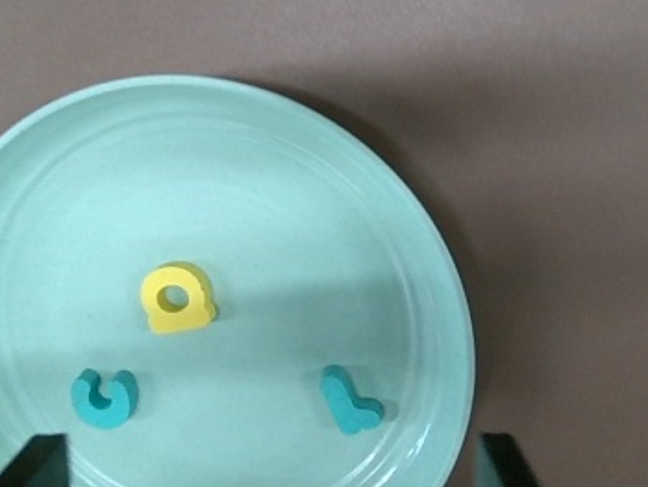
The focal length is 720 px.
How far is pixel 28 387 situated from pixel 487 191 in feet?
0.619

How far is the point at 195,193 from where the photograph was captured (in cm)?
25.7

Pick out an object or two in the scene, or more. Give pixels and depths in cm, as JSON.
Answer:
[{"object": "green plate", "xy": [2, 200], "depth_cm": 25.5}]

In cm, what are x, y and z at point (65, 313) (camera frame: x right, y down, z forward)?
(-9.8, 2.6, 27.6)

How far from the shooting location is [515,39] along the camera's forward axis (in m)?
0.234

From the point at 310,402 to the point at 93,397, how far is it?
0.084 metres

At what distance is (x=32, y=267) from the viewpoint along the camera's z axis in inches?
10.57

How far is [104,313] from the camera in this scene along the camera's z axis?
275mm

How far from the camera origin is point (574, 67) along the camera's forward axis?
23.4 centimetres

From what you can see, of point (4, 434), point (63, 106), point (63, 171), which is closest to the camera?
point (63, 106)

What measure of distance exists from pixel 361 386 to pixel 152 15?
15.3cm

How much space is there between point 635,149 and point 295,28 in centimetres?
12.2

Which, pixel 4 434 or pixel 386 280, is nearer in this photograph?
pixel 386 280

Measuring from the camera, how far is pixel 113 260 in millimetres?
268

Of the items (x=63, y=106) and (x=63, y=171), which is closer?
(x=63, y=106)

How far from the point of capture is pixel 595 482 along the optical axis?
27.5 centimetres

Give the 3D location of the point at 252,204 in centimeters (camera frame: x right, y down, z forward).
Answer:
(-2.5, -1.4, 25.5)

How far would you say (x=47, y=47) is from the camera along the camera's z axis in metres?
0.253
